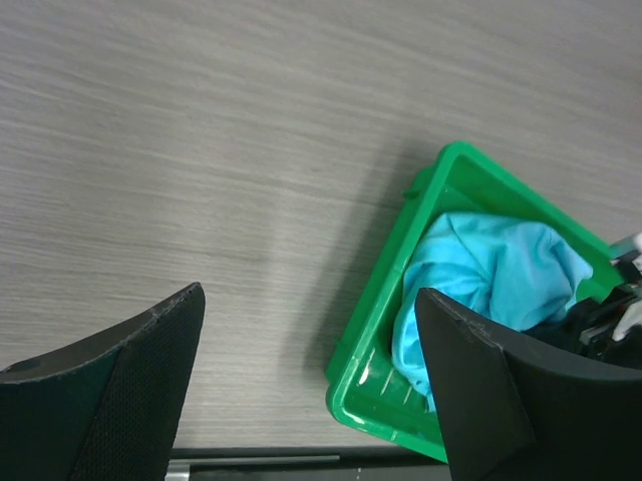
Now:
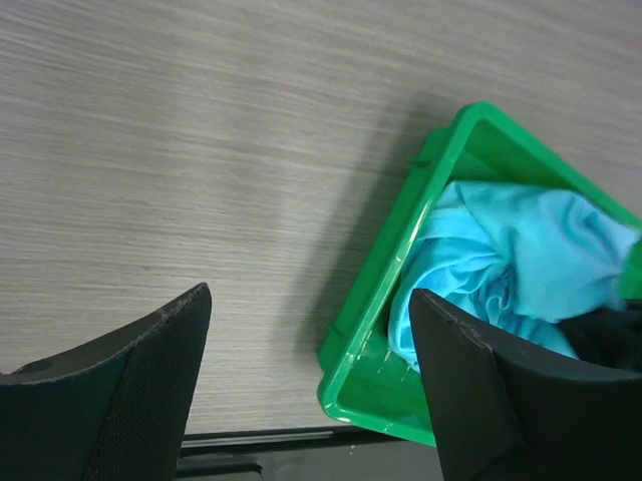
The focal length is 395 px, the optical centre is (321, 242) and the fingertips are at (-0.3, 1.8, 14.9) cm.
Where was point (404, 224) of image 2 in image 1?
[398, 246]
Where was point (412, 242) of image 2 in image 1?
[407, 262]
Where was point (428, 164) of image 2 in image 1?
[417, 195]
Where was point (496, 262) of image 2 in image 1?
[481, 285]
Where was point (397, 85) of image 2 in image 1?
[390, 133]
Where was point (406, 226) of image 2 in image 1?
[400, 248]
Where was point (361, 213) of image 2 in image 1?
[363, 240]
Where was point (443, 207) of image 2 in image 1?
[436, 236]
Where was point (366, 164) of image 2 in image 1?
[366, 197]
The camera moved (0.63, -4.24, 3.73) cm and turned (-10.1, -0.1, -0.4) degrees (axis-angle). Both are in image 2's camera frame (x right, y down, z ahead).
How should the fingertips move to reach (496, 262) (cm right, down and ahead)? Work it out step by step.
In image 1: (481, 285)
Lens distortion: small
With the camera's turn undone = (481, 285) rotated by (10.1, 0.1, 0.4) degrees = (481, 216)
Shift in y = 216 − 262 = -46 px
Pixels from centre = 216 − 242 = -26 px
Depth = (focal length × move down − pixels from centre × move ahead) / shift = (395 × (-4.24) − (-26) × 3.73) / (-46) = (-1674.8 − (-96.98)) / (-46) = -1577.82 / (-46) = 34.3 cm
Right of the camera = (x − centre x) × depth / focal length = (496 − 321) × 34.3 / 395 = 15.2 cm
Down from the camera = (y − centre y) × depth / focal length = (262 − 242) × 34.3 / 395 = 1.7 cm
Offset = (right, down, depth) − fingertips = (15.2, 1.7, 34.3) − (-0.3, 1.8, 14.9) = (15.5, -0.1, 19.4) cm
Between the fingers? no
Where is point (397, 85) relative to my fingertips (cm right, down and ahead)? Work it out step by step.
In image 1: (390, 133)
Lens distortion: small
With the camera's turn undone = (390, 133) rotated by (10.1, 0.1, 0.4) degrees = (397, 54)
Shift in y = 54 − 85 = -31 px
Pixels from centre = 54 − 242 = -188 px
Depth = (focal length × move down − pixels from centre × move ahead) / shift = (395 × (-4.24) − (-188) × 3.73) / (-31) = (-1674.8 − (-701.24)) / (-31) = -973.56 / (-31) = 31.4 cm
Right of the camera = (x − centre x) × depth / focal length = (397 − 321) × 31.4 / 395 = 6.0 cm
Down from the camera = (y − centre y) × depth / focal length = (85 − 242) × 31.4 / 395 = -12.5 cm
Offset = (right, down, depth) − fingertips = (6.0, -12.5, 31.4) − (-0.3, 1.8, 14.9) = (6.3, -14.3, 16.5) cm
Between the fingers? no
